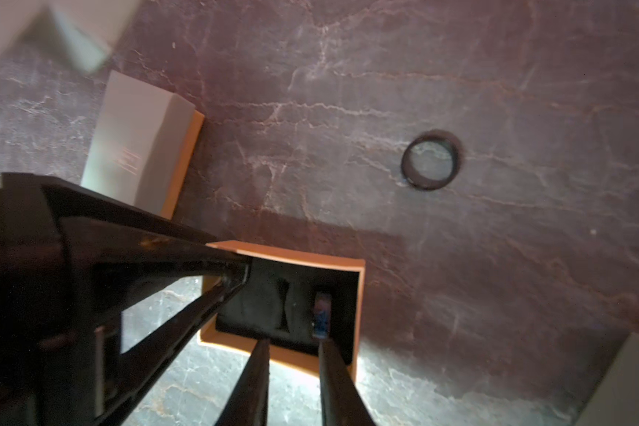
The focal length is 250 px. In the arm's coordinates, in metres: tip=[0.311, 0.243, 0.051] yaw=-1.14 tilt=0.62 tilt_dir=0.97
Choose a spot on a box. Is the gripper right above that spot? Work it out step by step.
Box: at (305, 363)
Going straight down, the gripper lands at: (309, 331)
Error right in the image: about 0.000 m
Error up in the image: about -0.012 m
Image right, in the arm's axes = (cos(yaw), sin(yaw)) = (cos(-1.14), sin(-1.14)) = (0.418, -0.909)
Image up, in the arm's axes = (-sin(yaw), cos(yaw)) = (0.909, 0.418)
Move = error right * image right + error up * image up = 0.000 * (0.418, -0.909) + (-0.012) * (0.909, 0.418) = (-0.011, -0.005) m
Target = tip + move = (0.311, 0.243) + (-0.011, -0.005) = (0.300, 0.238) m
Distance to move = sqrt((-0.011)^2 + (-0.005)^2) = 0.012 m
Lined up (within 0.02 m)? 0.012 < 0.02, so yes
